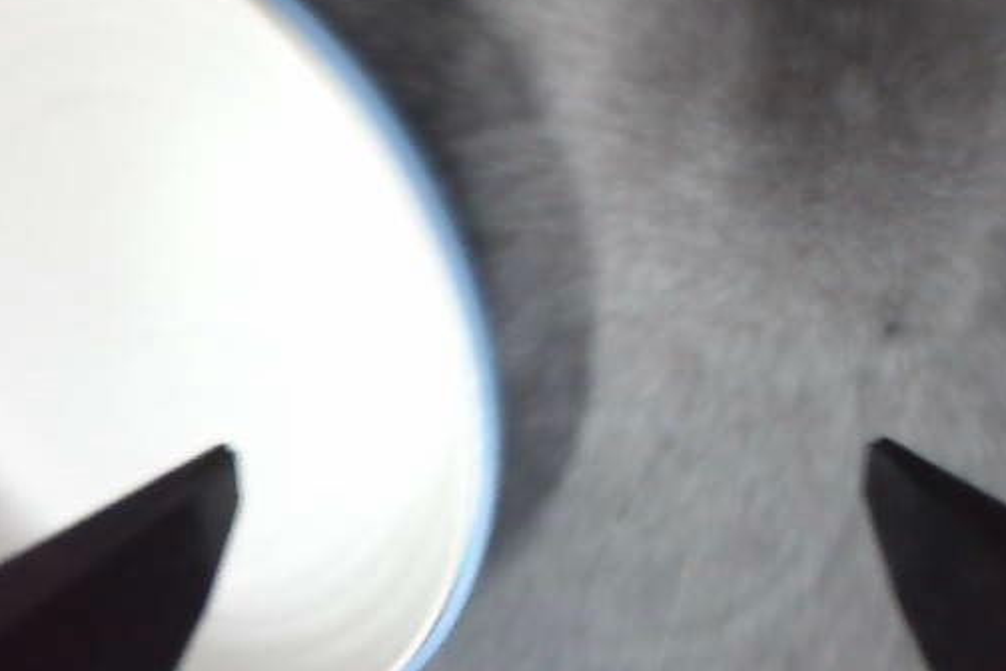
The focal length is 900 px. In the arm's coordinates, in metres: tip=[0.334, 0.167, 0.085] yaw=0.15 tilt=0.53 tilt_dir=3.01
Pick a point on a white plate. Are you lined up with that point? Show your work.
White plate: pixel (120, 320)
Going straight down, the gripper lands at: (709, 346)
Error right in the picture ≈ -0.151 m
Error up in the picture ≈ -0.015 m (as if seen from straight overhead; perspective puts the point's pixel above the landing spot)
Picture right, in the arm's axes = (cos(yaw), sin(yaw)) = (cos(0.15), sin(0.15)) = (0.989, 0.149)
Picture up, in the arm's axes = (-sin(yaw), cos(yaw)) = (-0.149, 0.989)
Move = error right × picture right + error up × picture up = -0.151 × (0.989, 0.149) + (-0.015) × (-0.149, 0.989) = (-0.147, -0.037) m
New position = tip + move = (0.334, 0.167) + (-0.147, -0.037) = (0.187, 0.130) m
Distance to move = √((-0.147)² + (-0.037)²) = 0.152 m
Lined up (within 0.02 m)? 0.152 ≥ 0.02, so no
